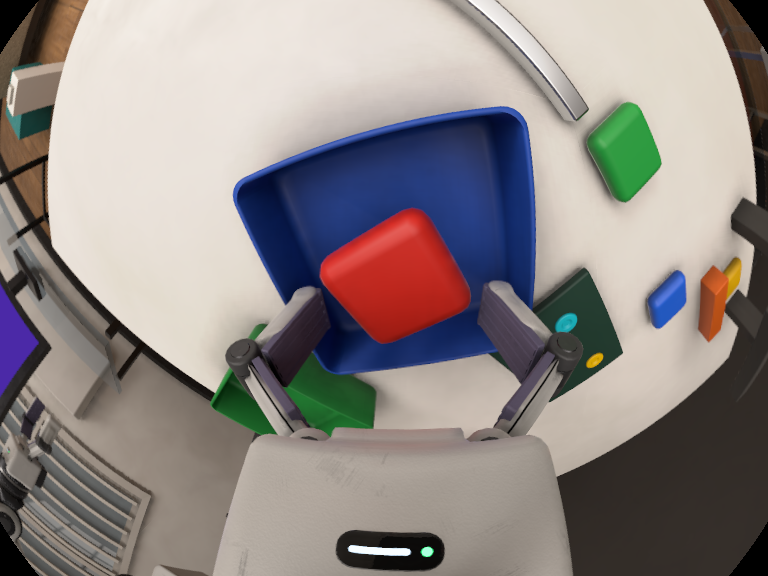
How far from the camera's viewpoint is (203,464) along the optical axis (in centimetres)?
137.8

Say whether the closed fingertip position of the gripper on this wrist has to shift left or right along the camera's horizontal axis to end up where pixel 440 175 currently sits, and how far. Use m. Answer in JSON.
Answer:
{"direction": "right", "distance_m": 0.021}

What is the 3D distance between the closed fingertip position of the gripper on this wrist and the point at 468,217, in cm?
6.2

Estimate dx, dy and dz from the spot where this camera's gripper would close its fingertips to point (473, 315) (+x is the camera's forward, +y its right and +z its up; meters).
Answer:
(0.042, 0.052, -0.014)

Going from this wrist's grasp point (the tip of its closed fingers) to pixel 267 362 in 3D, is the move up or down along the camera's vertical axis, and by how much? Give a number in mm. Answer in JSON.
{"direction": "down", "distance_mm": 27}

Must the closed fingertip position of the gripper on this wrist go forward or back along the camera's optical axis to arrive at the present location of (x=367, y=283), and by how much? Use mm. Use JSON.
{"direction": "back", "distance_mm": 30}

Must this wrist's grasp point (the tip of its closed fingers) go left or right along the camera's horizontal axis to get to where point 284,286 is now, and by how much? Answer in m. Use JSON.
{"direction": "left", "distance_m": 0.062}

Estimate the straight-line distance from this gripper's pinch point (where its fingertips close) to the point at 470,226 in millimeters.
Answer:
60

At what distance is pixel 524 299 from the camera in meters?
0.14

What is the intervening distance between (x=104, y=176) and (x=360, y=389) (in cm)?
31.2

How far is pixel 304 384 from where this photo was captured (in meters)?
0.19

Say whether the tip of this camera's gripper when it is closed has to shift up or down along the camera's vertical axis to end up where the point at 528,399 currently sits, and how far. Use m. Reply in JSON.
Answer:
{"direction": "down", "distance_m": 0.028}

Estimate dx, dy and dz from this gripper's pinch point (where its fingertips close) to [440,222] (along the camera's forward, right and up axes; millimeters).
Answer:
(15, 23, 43)

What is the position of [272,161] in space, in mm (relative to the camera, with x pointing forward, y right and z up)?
(137, -65, 74)

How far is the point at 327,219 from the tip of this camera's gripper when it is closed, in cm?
6.5

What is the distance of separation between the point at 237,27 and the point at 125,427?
2301 mm

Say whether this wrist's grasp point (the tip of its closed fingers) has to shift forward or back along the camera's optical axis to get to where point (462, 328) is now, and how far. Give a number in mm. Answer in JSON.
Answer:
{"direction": "forward", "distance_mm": 35}

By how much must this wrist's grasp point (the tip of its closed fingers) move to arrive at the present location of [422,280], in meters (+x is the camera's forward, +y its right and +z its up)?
(-0.033, 0.005, 0.008)

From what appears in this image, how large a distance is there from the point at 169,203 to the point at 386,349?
7.62 inches

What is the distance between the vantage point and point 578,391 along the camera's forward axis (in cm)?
25.1
